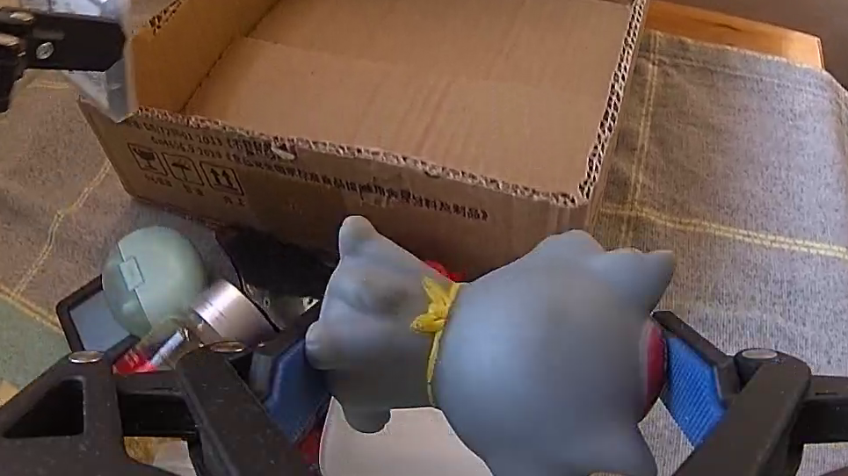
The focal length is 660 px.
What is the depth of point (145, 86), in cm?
32.2
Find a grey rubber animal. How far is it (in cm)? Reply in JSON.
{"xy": [540, 359], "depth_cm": 10.5}
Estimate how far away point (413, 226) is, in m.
0.26
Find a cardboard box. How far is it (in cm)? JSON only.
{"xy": [423, 66], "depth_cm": 38.5}
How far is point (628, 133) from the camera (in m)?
0.37
